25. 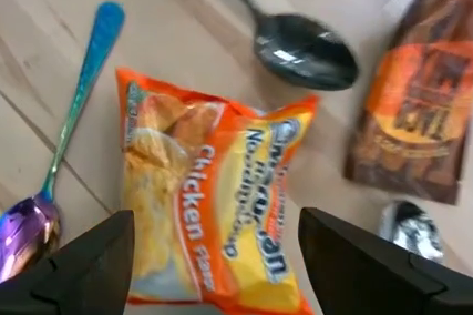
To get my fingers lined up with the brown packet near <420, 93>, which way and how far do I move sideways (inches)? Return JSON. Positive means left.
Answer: {"left_in": -5.1}
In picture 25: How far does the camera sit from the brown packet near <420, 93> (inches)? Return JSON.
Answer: {"value_in": 8.6}
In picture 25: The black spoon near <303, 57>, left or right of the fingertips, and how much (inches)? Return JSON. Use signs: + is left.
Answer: {"left_in": -2.2}
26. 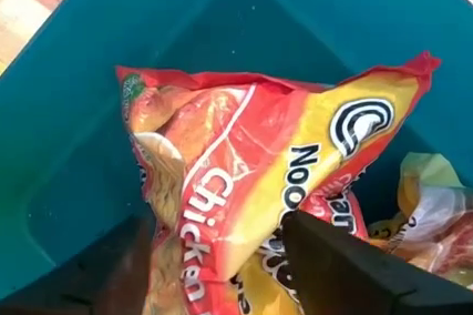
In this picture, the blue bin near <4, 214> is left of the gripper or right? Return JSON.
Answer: {"value": "left"}
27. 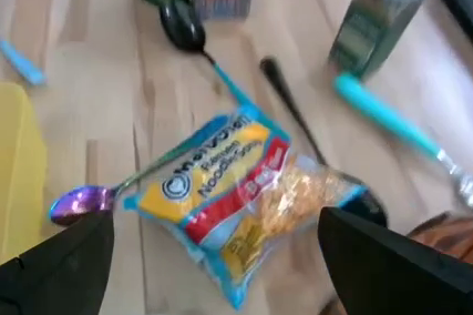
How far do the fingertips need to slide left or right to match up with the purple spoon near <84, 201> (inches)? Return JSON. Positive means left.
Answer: {"left_in": 3.7}
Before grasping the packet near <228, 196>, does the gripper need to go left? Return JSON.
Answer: {"value": false}
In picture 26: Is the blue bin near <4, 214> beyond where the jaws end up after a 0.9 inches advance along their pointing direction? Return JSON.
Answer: {"value": true}
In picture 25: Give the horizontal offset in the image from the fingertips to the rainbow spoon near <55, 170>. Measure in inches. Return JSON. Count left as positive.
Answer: {"left_in": 3.6}
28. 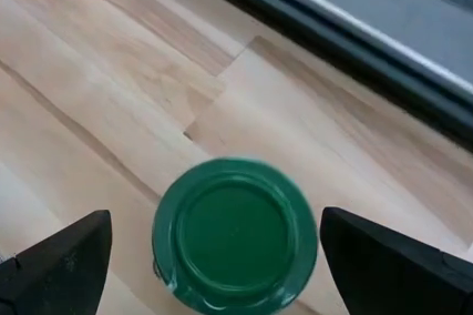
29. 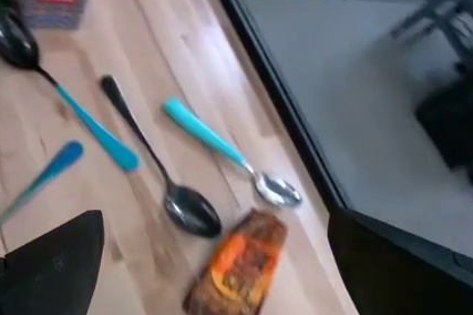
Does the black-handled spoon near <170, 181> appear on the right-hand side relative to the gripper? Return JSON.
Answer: {"value": false}
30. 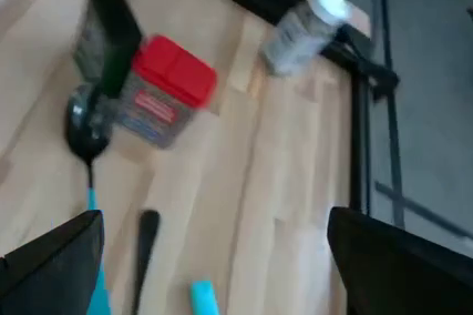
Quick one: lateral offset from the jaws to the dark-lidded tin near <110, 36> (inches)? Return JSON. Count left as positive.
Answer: {"left_in": 2.9}
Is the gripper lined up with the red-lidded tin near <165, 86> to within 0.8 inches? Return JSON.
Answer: {"value": false}
